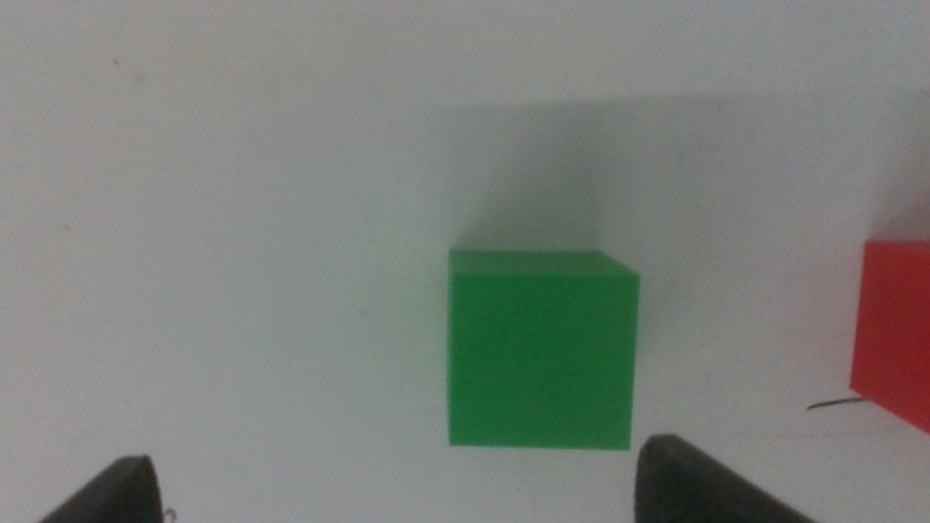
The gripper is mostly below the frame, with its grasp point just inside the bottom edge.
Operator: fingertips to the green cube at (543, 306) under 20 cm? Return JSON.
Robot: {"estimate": true}
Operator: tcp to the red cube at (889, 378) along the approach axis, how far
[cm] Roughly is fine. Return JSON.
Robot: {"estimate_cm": 11}
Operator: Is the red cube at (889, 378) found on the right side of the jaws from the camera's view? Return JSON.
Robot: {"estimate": true}
